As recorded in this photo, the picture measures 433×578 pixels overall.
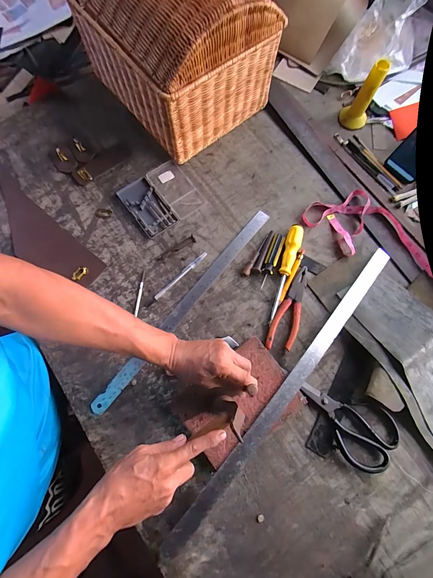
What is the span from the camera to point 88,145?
2.071ft

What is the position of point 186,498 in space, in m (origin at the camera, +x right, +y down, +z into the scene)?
(-0.047, 0.329, 0.451)

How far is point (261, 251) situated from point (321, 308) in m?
0.159

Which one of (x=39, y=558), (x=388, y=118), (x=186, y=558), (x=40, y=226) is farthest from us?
(x=388, y=118)

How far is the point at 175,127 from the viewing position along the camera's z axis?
0.528 m

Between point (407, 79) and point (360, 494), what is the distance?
2.983ft

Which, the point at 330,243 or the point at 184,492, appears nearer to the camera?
the point at 184,492

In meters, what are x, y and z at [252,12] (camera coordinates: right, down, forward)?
(0.058, -0.444, 0.461)

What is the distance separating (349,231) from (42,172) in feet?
2.188

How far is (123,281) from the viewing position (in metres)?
0.548

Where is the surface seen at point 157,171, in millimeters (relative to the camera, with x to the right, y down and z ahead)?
(-126, -252, 615)

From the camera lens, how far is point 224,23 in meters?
0.443

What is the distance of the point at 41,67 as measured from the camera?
72.4 centimetres

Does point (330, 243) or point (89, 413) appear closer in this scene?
point (89, 413)

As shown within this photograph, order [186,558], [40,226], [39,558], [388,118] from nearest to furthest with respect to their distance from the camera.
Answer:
[39,558] → [186,558] → [40,226] → [388,118]

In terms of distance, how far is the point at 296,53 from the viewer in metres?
0.742

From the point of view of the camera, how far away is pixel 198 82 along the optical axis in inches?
19.15

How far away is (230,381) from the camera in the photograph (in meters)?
0.414

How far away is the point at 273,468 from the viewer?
469 mm

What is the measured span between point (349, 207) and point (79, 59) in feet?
2.498

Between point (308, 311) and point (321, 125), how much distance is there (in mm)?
456

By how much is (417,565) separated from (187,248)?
0.636m

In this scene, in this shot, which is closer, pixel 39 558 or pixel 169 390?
pixel 39 558
